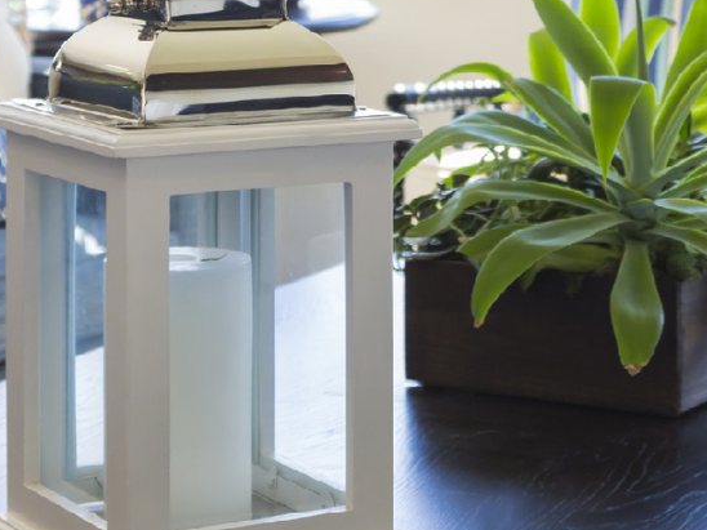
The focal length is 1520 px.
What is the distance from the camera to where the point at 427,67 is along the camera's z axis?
11.8 ft

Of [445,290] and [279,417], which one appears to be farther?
[445,290]

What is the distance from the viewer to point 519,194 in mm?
1057

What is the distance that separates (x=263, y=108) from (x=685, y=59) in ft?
1.51

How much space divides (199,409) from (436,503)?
0.71 ft

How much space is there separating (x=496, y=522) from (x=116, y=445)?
25cm

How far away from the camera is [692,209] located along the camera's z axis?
992mm

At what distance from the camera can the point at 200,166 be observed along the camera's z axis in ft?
2.29

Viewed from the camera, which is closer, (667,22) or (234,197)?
(234,197)

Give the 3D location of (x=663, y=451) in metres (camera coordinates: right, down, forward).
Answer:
(0.20, 0.12, 1.00)

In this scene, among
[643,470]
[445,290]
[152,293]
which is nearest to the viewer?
[152,293]

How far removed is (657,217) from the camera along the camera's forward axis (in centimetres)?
105

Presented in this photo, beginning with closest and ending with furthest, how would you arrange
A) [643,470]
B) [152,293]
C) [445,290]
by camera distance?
[152,293]
[643,470]
[445,290]

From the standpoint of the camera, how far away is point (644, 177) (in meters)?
1.04

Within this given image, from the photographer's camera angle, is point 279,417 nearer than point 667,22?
Yes

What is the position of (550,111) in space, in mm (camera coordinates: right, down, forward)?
(137, -107, 1056)

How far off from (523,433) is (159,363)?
1.32ft

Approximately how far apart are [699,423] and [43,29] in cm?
185

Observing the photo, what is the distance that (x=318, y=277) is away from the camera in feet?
2.54

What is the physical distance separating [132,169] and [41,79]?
180 cm

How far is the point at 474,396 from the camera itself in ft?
3.76

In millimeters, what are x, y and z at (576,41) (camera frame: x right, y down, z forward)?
(155, -155, 1050)

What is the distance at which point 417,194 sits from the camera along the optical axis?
261 centimetres
